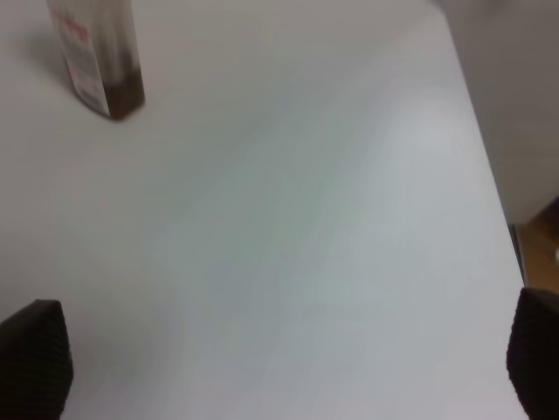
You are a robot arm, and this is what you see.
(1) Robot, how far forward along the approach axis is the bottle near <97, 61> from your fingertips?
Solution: Around 32.5 cm
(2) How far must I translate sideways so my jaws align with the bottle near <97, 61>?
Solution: Left 14.3 cm
